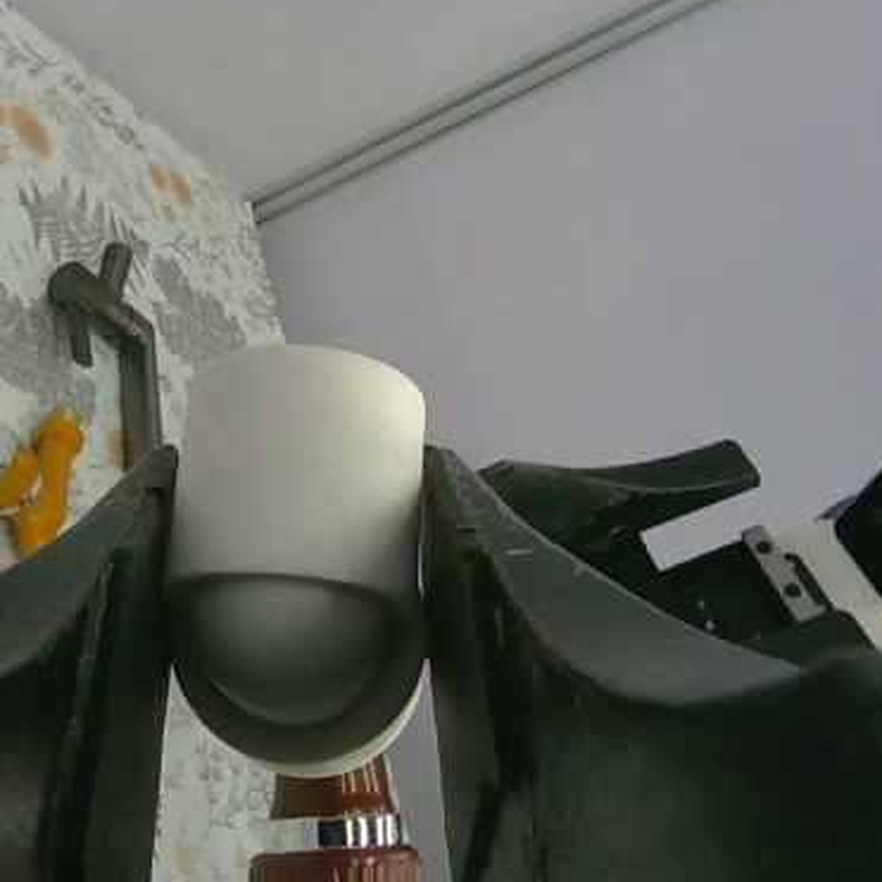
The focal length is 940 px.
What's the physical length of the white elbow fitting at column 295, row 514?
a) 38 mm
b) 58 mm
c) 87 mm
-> b)
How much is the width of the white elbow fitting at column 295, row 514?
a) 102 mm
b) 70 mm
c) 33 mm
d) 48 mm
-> c)
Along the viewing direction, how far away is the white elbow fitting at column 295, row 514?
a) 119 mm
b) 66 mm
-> a)
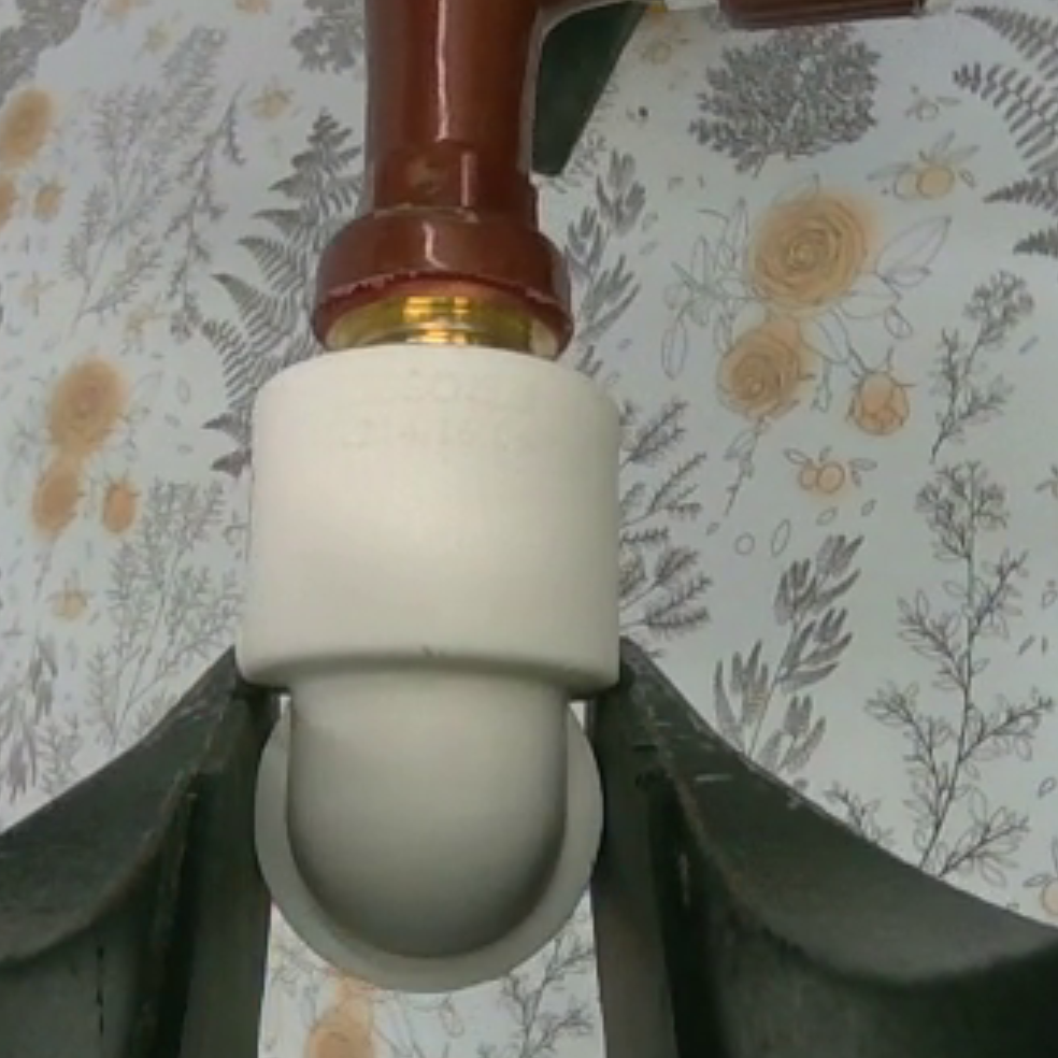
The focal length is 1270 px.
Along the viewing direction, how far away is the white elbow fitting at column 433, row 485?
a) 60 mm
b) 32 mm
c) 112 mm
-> c)
